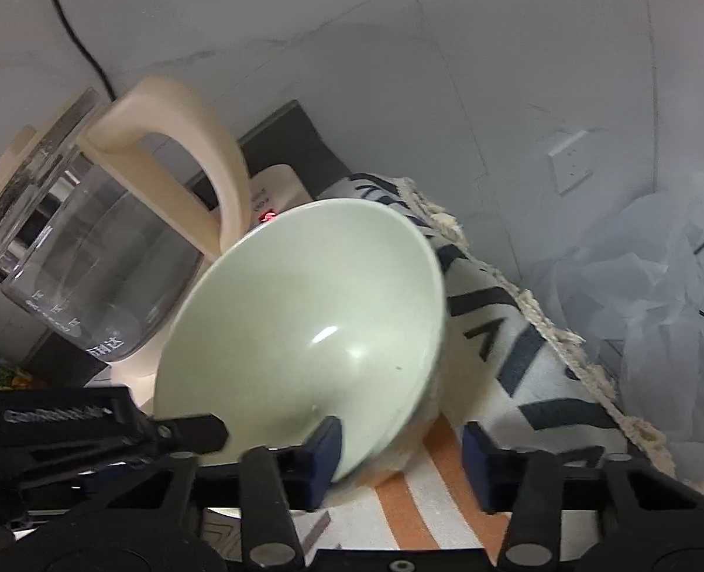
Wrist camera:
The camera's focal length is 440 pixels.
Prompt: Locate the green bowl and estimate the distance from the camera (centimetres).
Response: x=308, y=325, 21.8cm

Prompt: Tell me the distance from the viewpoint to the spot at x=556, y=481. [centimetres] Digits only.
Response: 7.2

